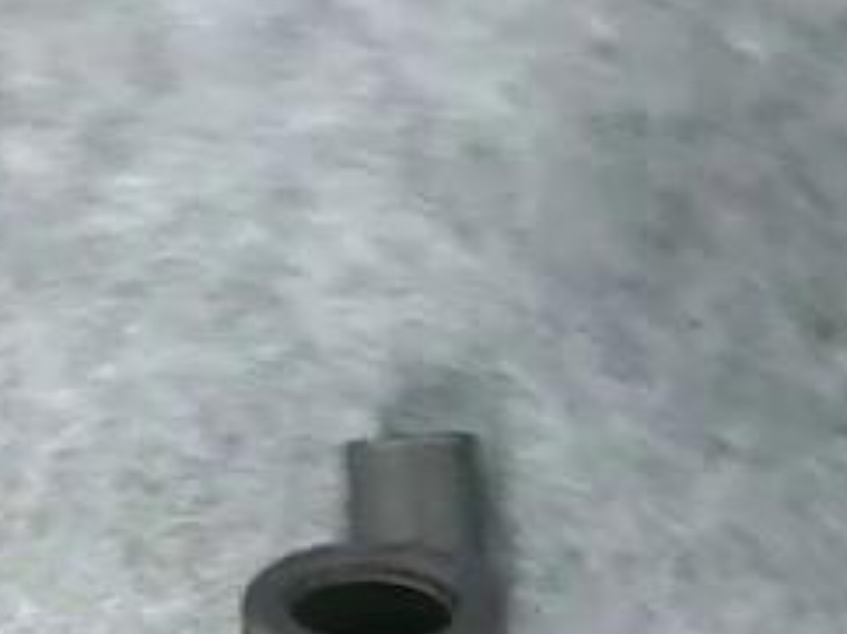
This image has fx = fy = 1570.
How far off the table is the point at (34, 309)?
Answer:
about 0.0 cm
